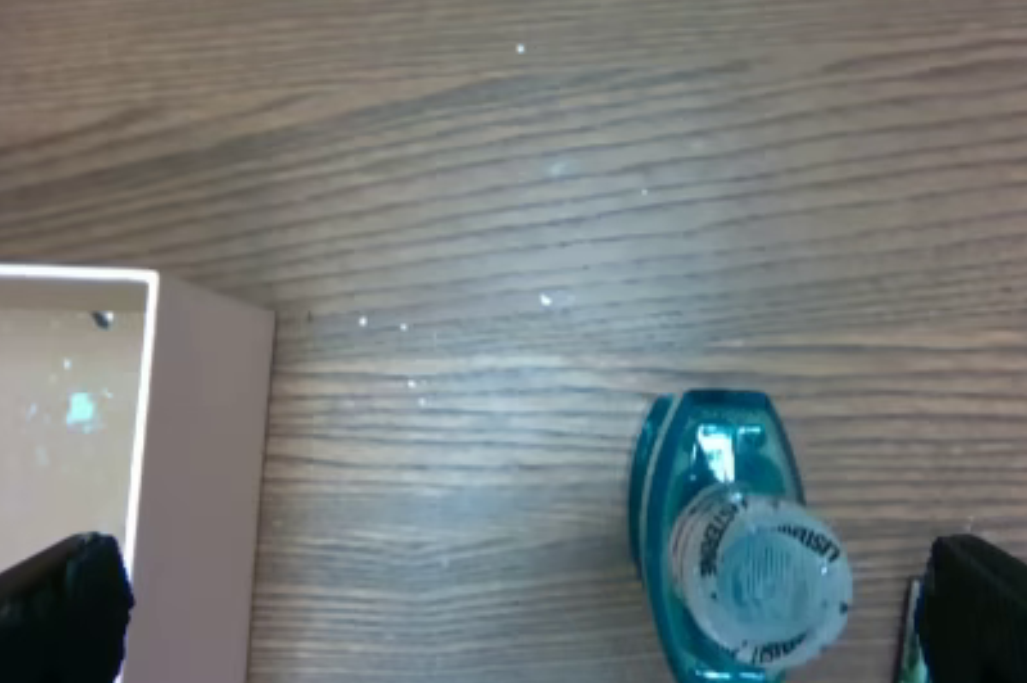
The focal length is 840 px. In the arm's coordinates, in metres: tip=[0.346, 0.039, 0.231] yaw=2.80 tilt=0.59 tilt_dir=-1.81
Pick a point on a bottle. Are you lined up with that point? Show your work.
Bottle: at (738, 558)
Spot straight below the gripper: (553, 462)
Gap right in the image ≈ 0.038 m
Gap up in the image ≈ -0.008 m
Image right, in the arm's axes = (cos(yaw), sin(yaw)) = (cos(2.80), sin(2.80)) = (-0.942, 0.335)
Image up, in the arm's axes = (-sin(yaw), cos(yaw)) = (-0.335, -0.942)
Move = gap right · image right + gap up · image up = 0.038 · (-0.942, 0.335) + (-0.008) · (-0.335, -0.942) = (-0.033, 0.020) m
Goal = tip + move = (0.346, 0.039) + (-0.033, 0.020) = (0.313, 0.059) m
Length of the move = √((-0.033)² + 0.020²) = 0.039 m
Lined up (within 0.02 m)? 0.039 ≥ 0.02, so no
